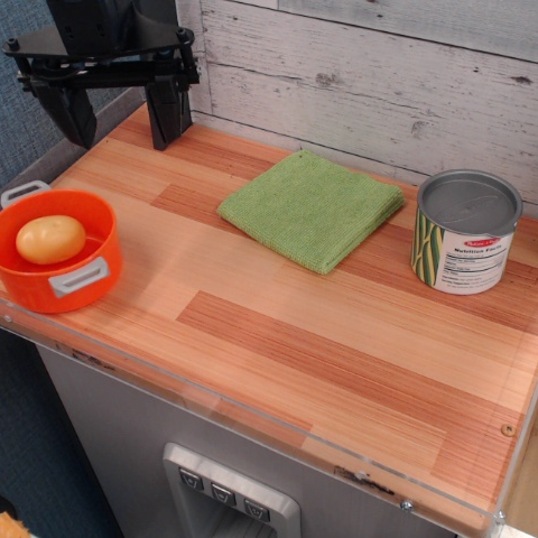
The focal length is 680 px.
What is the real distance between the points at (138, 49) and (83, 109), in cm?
7.1
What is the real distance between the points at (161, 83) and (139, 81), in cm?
1.9
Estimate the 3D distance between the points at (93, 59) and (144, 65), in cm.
3.0
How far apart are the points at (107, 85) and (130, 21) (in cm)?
3.8
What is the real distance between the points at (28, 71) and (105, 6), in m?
0.07
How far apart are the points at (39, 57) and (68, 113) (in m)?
0.04
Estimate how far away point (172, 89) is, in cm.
37.6
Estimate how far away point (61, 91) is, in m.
0.38
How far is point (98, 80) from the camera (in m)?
0.38
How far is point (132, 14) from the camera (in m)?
0.38
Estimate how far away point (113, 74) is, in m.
0.38
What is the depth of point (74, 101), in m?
0.40
